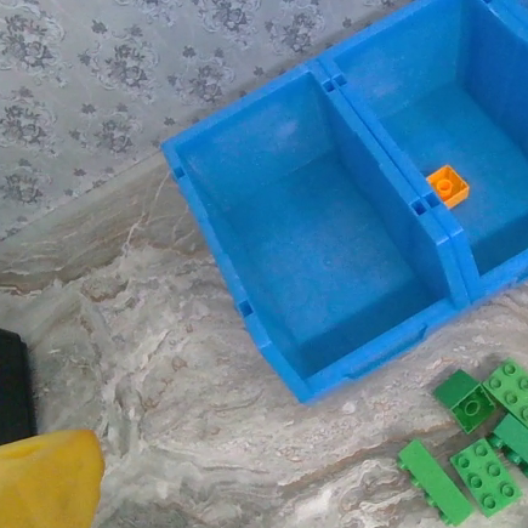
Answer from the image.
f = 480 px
What width must the gripper clear to close on the green lego @ [487, 477]?
=> around 31 mm
From this vantage point, how far off is the green lego @ [487, 477]?
=> around 355 mm
Let me know the depth of the green brick @ [524, 398].
=> around 369 mm
Using depth, how far is the green lego @ [487, 477] from the green brick @ [524, 398]?
=> around 67 mm
